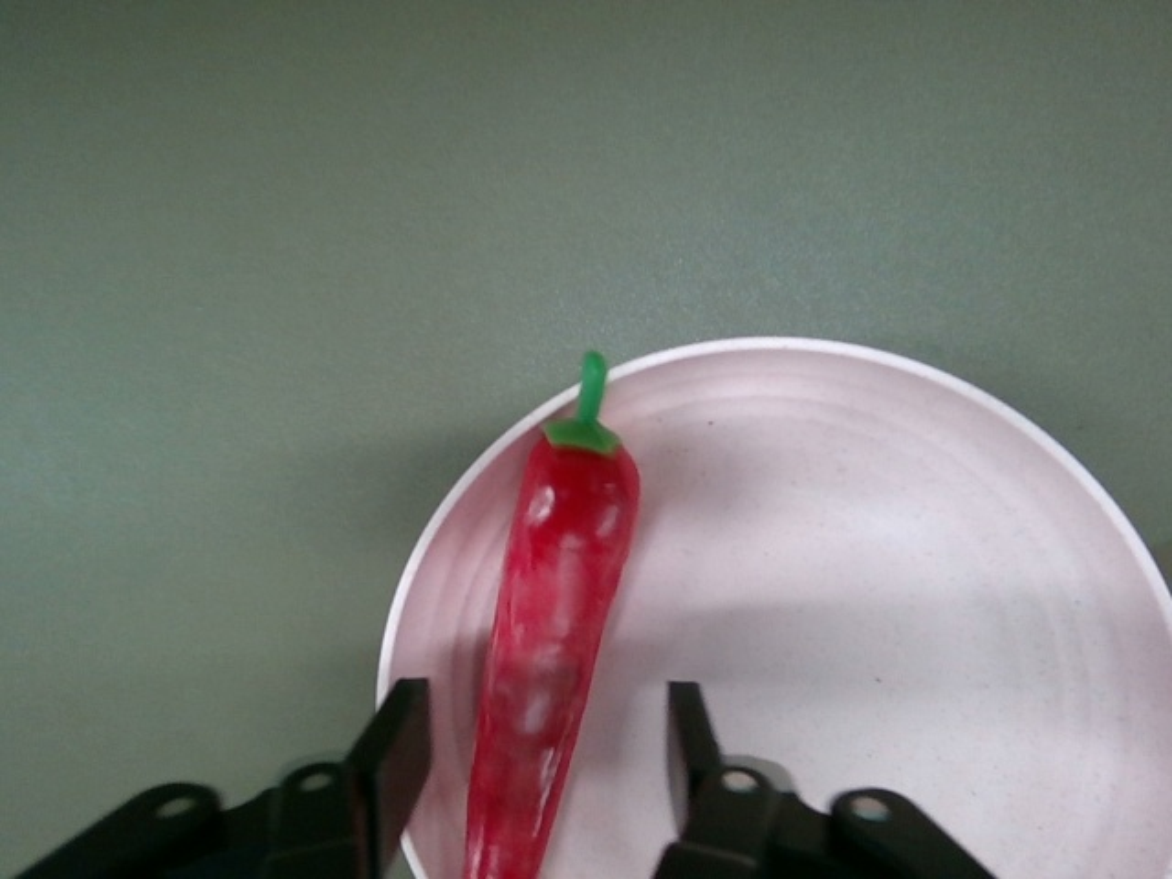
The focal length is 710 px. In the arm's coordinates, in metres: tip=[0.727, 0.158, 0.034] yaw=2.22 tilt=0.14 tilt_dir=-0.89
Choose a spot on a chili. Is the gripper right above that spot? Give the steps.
Chili: at (552, 625)
Going straight down, the gripper lands at: (559, 687)
Offset right in the image ≈ -0.001 m
Offset up in the image ≈ 0.017 m
Image right, in the arm's axes = (cos(yaw), sin(yaw)) = (cos(2.22), sin(2.22)) = (-0.605, 0.797)
Image up, in the arm's axes = (-sin(yaw), cos(yaw)) = (-0.797, -0.605)
Move = offset right × image right + offset up × image up = -0.001 × (-0.605, 0.797) + 0.017 × (-0.797, -0.605) = (-0.013, -0.011) m
Goal = tip + move = (0.727, 0.158) + (-0.013, -0.011) = (0.714, 0.147) m
Length of the move = √((-0.013)² + (-0.011)²) = 0.017 m
Lined up (within 0.02 m)? 0.017 < 0.02, so yes
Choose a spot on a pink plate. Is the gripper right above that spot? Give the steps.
Pink plate: at (879, 552)
Going straight down, the gripper lands at: (559, 687)
Offset right in the image ≈ 0.083 m
Offset up in the image ≈ 0.031 m
Image right, in the arm's axes = (cos(yaw), sin(yaw)) = (cos(2.22), sin(2.22)) = (-0.605, 0.797)
Image up, in the arm's axes = (-sin(yaw), cos(yaw)) = (-0.797, -0.605)
Move = offset right × image right + offset up × image up = 0.083 × (-0.605, 0.797) + 0.031 × (-0.797, -0.605) = (-0.075, 0.047) m
Goal = tip + move = (0.727, 0.158) + (-0.075, 0.047) = (0.652, 0.205) m
Length of the move = √((-0.075)² + 0.047²) = 0.089 m
Lined up (within 0.02 m)? 0.089 ≥ 0.02, so no
